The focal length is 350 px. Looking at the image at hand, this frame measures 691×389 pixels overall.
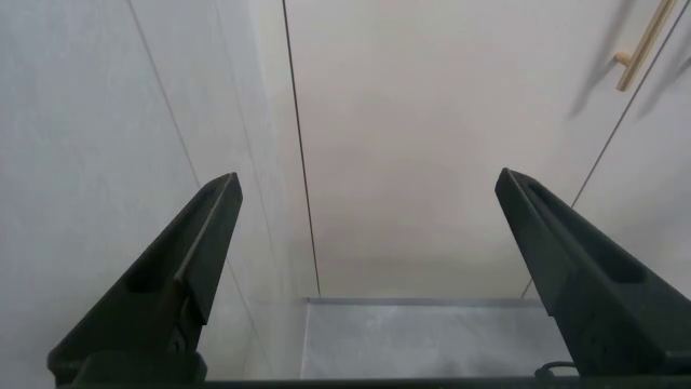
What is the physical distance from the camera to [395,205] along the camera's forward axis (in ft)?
1.858

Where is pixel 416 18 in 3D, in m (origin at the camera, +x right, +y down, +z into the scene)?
(0.079, -0.201, 0.389)

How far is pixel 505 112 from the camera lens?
45.6cm

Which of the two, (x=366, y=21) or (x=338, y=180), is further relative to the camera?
(x=338, y=180)

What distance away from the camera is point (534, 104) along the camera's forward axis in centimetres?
44.7

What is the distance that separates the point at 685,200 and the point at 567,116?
28.2cm

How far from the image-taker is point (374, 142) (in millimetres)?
494

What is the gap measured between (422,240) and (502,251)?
0.144 m

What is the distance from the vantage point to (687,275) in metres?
0.676

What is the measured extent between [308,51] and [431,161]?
0.227 meters

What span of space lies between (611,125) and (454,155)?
0.204 metres

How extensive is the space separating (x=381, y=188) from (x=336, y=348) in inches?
12.69

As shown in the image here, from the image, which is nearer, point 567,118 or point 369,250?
point 567,118

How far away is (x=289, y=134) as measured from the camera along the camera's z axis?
490 mm

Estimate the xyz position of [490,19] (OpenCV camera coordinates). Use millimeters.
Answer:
(161, -198, 386)

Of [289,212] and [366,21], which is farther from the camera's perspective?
[289,212]

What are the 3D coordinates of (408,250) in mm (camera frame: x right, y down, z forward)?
(112, 90, 628)

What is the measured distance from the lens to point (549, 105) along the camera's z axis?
0.446m

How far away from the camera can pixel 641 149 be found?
0.479 metres

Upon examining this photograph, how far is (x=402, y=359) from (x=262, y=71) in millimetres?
538

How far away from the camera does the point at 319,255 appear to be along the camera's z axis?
2.152 feet
